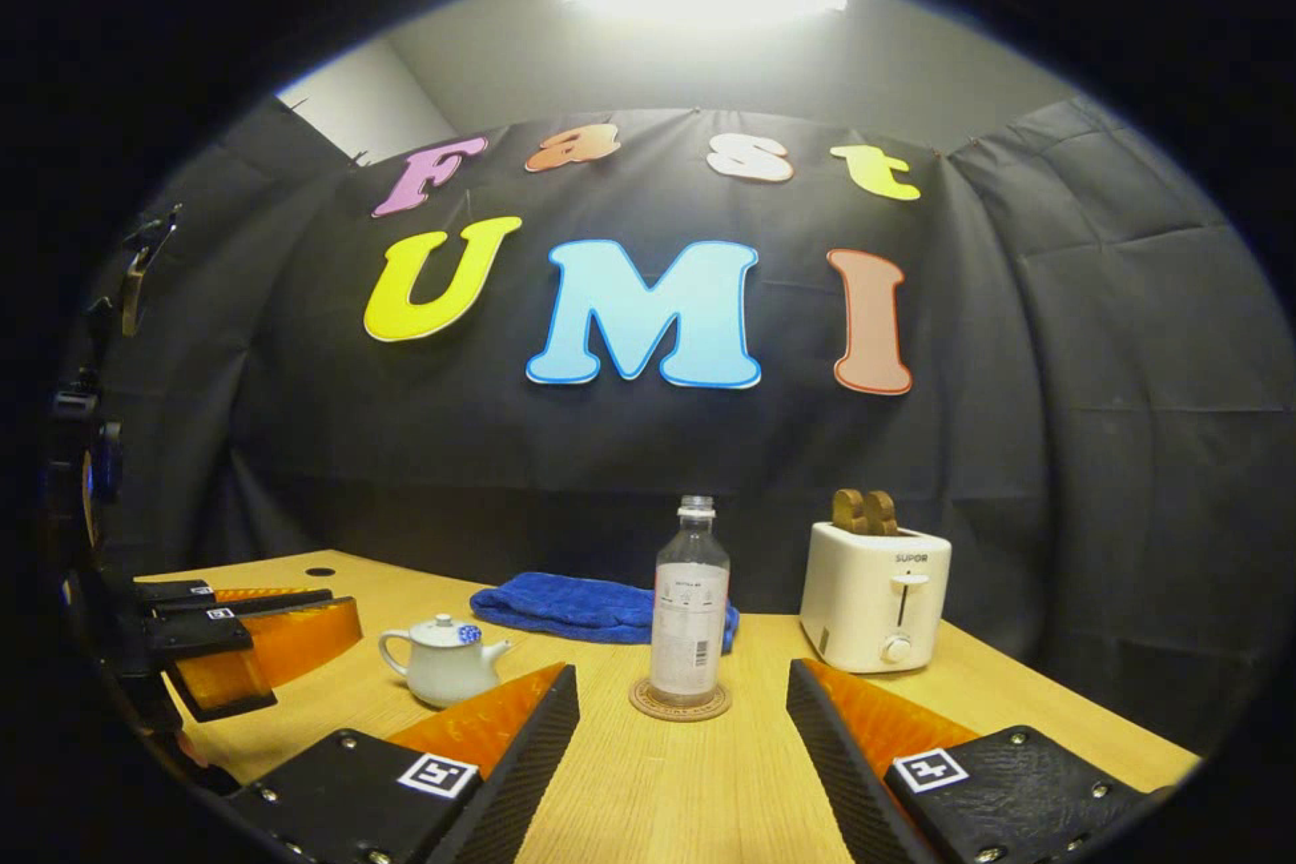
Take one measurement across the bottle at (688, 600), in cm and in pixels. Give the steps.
Actual size ≈ 5.4 cm
Opposite edges: (654, 599), (725, 603)
Size in pixels = √((725 − 654)² + (603 − 599)²) = 71 px
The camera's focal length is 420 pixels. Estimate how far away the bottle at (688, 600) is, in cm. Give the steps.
Depth = focal length × actual size ÷ size in pixels = 420 × 5.4 ÷ 71 = 31.9 cm
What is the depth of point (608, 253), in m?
0.60
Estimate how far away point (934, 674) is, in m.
0.35
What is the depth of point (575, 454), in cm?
59.0
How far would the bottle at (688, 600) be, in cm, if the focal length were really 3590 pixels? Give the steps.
Depth = focal length × actual size ÷ size in pixels = 3590 × 5.4 ÷ 71 = 273.0 cm
